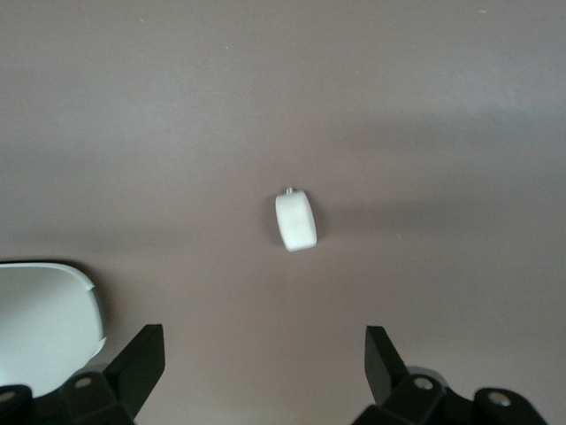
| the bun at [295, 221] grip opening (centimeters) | 4 |
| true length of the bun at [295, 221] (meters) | 0.07 |
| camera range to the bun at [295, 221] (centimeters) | 36 |
